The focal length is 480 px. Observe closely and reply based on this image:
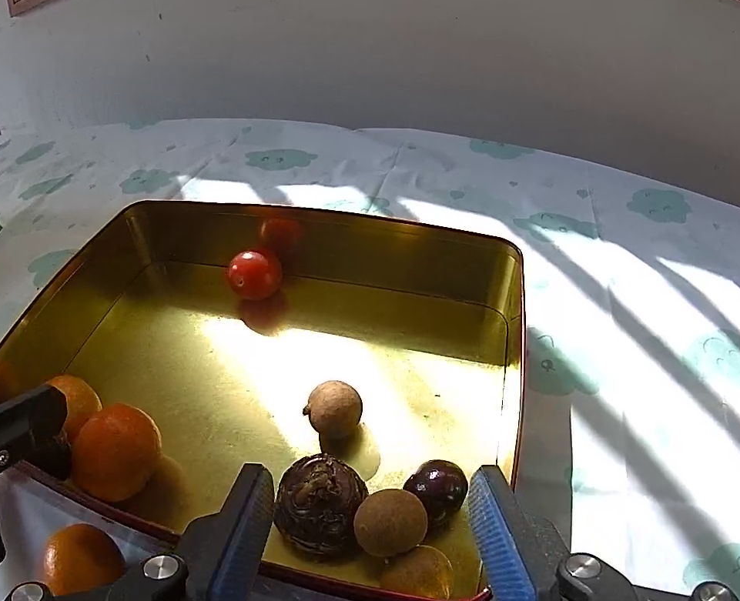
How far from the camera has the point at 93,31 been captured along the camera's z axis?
0.59 m

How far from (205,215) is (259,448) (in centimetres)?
14.4

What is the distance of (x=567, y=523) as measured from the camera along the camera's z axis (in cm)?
16.9

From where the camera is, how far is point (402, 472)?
190mm

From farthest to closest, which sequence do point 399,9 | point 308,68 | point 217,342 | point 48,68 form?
point 48,68 > point 308,68 > point 399,9 > point 217,342

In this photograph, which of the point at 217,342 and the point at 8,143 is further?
the point at 8,143

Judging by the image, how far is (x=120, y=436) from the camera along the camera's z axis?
161 mm

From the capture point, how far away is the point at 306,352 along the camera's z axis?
0.789 feet

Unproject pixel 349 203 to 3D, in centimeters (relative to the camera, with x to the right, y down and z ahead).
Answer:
(-1.5, -7.2, 34.8)

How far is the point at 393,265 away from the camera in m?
0.26

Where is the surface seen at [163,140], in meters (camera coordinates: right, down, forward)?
(-0.225, -0.181, 0.467)

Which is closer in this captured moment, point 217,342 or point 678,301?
point 217,342

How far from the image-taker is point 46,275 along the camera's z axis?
30.0 cm

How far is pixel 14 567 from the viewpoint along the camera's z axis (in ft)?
0.47

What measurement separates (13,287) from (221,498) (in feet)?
0.86

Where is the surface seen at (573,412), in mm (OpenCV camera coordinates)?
(99, 53, 211)

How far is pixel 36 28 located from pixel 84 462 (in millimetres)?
872

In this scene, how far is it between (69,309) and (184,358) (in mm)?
76

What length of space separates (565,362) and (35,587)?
0.24 m

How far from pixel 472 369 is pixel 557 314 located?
0.236 ft

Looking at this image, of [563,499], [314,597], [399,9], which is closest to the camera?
[314,597]

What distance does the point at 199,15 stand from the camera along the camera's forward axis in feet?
1.78

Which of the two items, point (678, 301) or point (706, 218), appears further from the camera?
point (706, 218)
